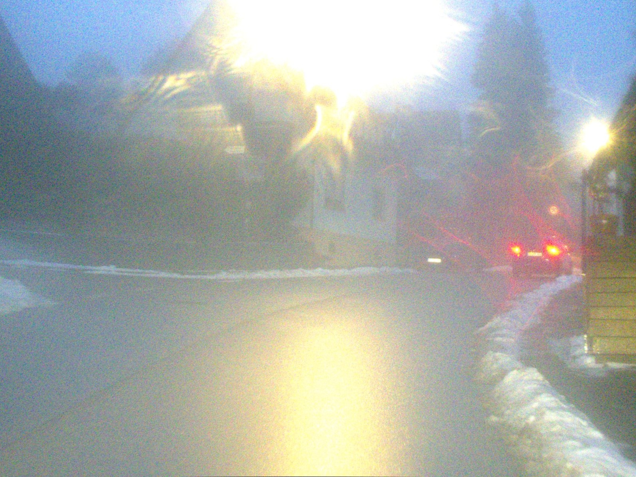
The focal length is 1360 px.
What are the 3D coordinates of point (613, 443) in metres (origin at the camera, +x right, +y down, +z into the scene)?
(2.01, 1.38, 9.29)

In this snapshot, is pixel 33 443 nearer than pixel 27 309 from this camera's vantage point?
Yes

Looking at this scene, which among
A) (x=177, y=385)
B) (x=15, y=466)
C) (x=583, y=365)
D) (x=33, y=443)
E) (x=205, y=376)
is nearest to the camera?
(x=15, y=466)

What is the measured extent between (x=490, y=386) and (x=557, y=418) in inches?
155

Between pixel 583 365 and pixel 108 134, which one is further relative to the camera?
pixel 108 134

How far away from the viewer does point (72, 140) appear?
123 feet

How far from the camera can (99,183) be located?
36.6 meters

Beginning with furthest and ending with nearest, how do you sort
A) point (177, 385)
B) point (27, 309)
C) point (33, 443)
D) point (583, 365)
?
point (27, 309) → point (583, 365) → point (177, 385) → point (33, 443)

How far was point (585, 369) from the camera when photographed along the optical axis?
14392 millimetres

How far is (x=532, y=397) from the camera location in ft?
37.1

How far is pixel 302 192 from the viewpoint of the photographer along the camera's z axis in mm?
45175

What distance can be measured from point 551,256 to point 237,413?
37271 millimetres

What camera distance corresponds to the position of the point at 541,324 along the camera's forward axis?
22406 millimetres

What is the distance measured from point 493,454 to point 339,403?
269 centimetres

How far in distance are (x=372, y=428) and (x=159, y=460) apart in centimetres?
209

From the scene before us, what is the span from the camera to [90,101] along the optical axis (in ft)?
153

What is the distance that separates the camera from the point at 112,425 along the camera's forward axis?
10.2 meters

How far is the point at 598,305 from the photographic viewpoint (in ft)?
51.5

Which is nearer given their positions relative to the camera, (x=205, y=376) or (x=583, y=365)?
(x=205, y=376)

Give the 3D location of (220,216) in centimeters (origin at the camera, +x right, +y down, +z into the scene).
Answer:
(-282, -63, 3939)

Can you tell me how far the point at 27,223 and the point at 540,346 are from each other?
878 inches

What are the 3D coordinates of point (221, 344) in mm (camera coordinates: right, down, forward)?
(-1221, 1321, 17159)

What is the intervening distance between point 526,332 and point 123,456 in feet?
36.7
